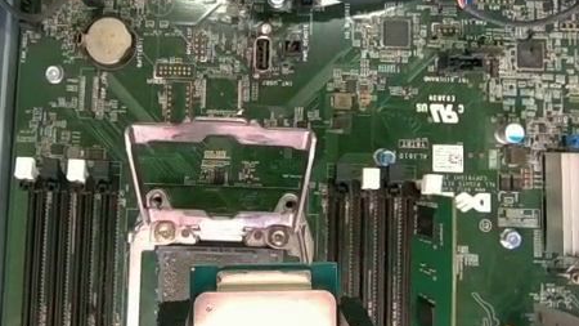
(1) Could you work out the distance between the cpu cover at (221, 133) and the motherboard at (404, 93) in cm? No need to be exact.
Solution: About 8 centimetres
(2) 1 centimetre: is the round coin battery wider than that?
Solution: Yes
